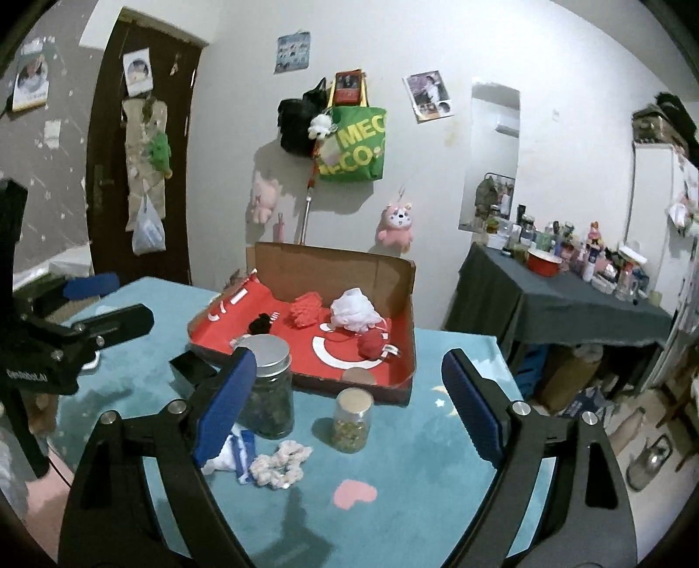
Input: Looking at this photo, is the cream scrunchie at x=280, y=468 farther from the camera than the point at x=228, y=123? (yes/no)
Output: No
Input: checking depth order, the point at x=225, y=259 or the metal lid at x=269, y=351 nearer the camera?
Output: Looks like the metal lid at x=269, y=351.
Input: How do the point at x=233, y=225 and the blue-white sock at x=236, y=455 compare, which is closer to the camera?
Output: The nearer one is the blue-white sock at x=236, y=455.
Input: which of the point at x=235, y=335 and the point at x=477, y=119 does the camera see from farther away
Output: The more distant is the point at x=477, y=119.
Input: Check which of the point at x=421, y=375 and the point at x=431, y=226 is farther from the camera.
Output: The farther one is the point at x=431, y=226.
